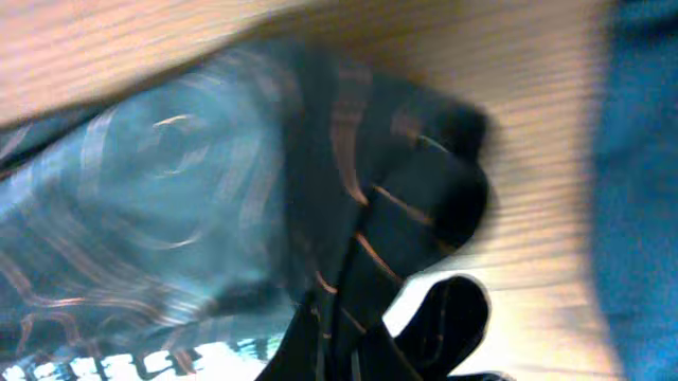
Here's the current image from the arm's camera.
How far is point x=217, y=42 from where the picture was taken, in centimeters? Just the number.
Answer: 13.4
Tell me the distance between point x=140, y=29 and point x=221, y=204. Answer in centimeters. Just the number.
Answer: 7.8
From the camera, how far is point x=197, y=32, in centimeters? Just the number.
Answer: 13.2
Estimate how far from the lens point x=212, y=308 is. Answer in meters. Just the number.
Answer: 0.184
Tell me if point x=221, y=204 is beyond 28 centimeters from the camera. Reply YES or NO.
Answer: NO
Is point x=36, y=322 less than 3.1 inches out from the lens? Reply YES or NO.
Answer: NO
